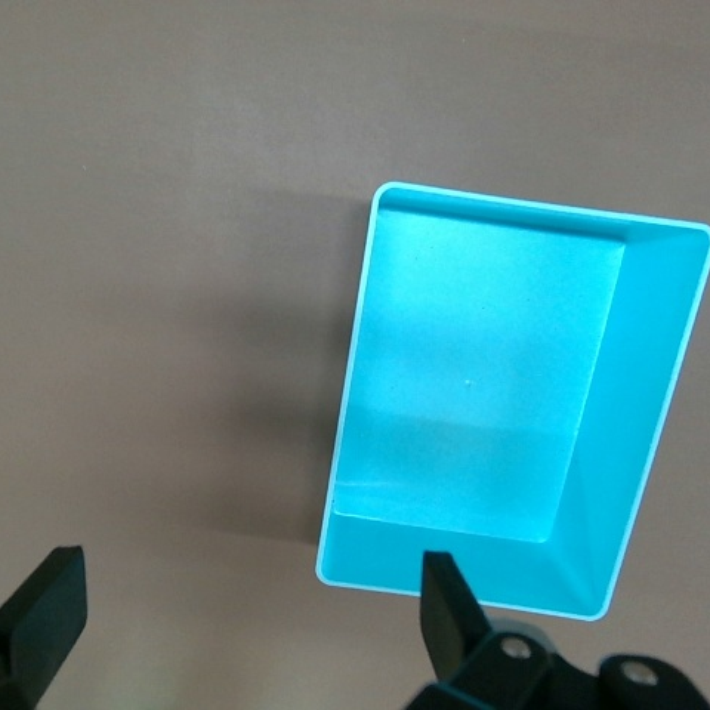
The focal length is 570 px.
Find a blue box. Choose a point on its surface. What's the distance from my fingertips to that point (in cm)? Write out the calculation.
Where the fingertips would meet: at (258, 565), depth: about 16.4 cm
Blue box: at (521, 332), depth: about 51.8 cm
Ahead = object depth - fingertip depth = 51.8 - 16.4 = 35.4 cm
Right of the fingertips: about 21.4 cm
Down from the fingertips: about -8.3 cm
Straight-line distance = sqrt(ahead^2 + right^2 + down^2) = sqrt(35.4^2 + 21.4^2 + (-8.3)^2) = 42.2 cm
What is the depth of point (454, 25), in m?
0.462
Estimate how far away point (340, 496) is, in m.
0.563
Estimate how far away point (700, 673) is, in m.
0.588
